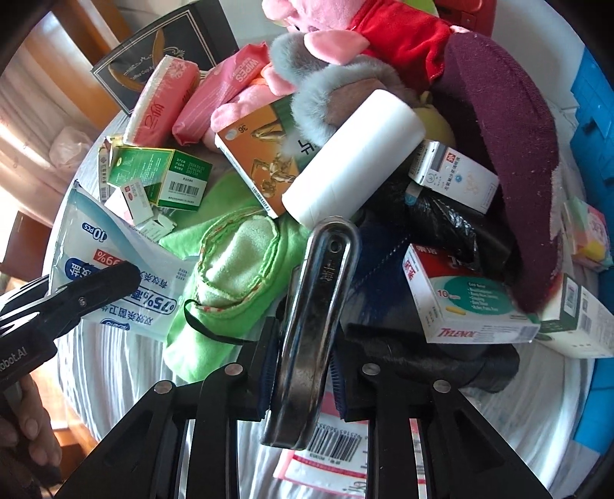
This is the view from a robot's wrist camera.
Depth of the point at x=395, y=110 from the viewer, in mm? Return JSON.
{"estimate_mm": 108}

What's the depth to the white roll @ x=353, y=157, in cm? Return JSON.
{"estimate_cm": 12.7}

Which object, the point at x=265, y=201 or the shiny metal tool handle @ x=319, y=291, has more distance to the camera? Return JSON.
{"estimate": "point at x=265, y=201"}

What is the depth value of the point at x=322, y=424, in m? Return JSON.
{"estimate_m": 0.113}

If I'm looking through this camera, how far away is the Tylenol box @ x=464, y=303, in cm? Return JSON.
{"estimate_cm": 10.9}

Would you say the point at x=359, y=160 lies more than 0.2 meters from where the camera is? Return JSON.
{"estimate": false}

